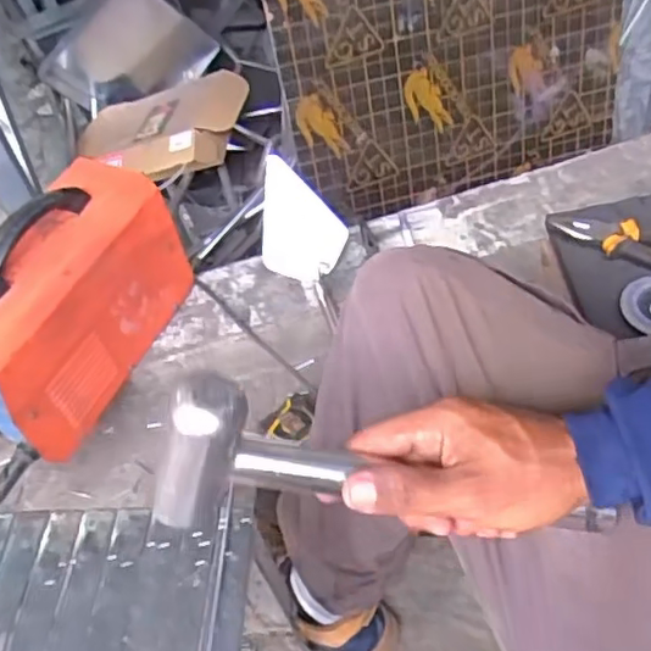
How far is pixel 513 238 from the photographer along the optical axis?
106.1 cm

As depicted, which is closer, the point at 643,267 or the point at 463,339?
the point at 463,339

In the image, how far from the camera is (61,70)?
1.639 m

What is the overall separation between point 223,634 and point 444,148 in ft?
2.994

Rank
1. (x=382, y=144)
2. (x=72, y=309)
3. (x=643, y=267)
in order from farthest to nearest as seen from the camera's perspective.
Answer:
(x=382, y=144)
(x=72, y=309)
(x=643, y=267)

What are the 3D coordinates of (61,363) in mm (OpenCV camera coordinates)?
(-304, 45, 852)

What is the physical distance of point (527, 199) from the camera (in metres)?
1.116

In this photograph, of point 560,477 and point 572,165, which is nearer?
point 560,477

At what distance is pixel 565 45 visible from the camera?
1.142 m

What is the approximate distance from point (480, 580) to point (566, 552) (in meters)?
0.058

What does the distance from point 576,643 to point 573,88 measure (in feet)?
3.308

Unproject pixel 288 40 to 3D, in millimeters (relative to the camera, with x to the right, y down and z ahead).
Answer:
(-50, -397, 1023)

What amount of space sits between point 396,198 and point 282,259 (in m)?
0.276

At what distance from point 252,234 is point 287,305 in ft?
1.466

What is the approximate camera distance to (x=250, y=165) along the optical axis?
178.4 cm

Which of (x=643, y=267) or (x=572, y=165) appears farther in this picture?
(x=572, y=165)

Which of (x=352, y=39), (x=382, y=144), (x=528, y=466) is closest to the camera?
(x=528, y=466)

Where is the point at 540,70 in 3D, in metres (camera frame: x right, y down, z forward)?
(0.342, -0.404, 1.140)

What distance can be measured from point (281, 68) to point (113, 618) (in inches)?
31.18

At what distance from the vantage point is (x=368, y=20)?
1.038 metres

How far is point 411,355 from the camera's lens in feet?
1.606

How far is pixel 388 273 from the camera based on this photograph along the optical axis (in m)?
0.531

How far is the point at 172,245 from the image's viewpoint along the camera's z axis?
3.248 ft
